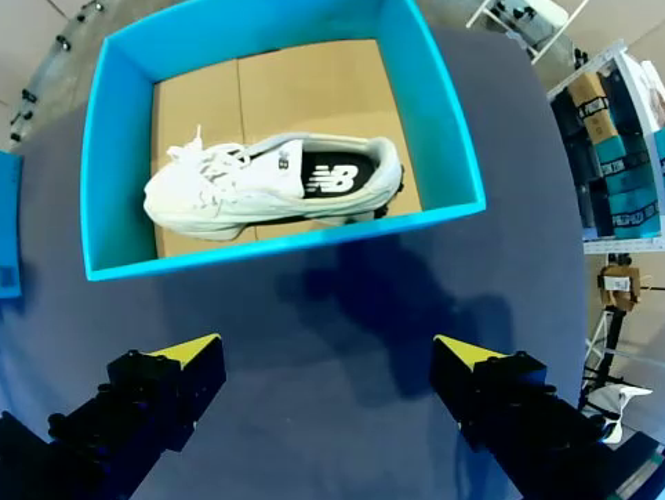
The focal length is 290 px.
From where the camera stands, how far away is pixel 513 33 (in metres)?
1.097

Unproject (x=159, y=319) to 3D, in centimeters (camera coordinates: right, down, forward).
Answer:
(-23.9, 10.0, 34.4)

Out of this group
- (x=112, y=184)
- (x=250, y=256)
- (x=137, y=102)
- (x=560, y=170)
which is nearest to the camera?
(x=250, y=256)

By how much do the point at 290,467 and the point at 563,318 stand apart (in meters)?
0.500

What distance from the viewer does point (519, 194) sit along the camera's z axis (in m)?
0.366

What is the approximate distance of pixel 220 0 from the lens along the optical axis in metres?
0.222

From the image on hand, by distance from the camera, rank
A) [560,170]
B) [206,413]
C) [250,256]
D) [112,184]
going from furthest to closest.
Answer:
[560,170] > [206,413] > [112,184] > [250,256]

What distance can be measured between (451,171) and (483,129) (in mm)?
186

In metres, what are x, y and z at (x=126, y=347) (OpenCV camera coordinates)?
(-0.310, 0.152, 0.341)

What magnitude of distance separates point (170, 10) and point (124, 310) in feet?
1.335

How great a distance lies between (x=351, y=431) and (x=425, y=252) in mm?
269

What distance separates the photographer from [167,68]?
0.313 m

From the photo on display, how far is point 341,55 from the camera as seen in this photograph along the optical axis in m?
0.351

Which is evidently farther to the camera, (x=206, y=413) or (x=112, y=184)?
(x=206, y=413)

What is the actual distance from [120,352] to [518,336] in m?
0.608

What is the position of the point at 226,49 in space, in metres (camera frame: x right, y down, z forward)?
(-0.148, -0.280, 0.316)

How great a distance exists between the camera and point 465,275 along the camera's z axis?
1.184 ft

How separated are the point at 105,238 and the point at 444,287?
1.334ft

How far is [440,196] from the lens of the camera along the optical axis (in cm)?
29.4

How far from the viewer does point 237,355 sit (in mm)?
348

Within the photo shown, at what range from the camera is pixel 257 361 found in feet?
1.145

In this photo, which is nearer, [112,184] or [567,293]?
[112,184]
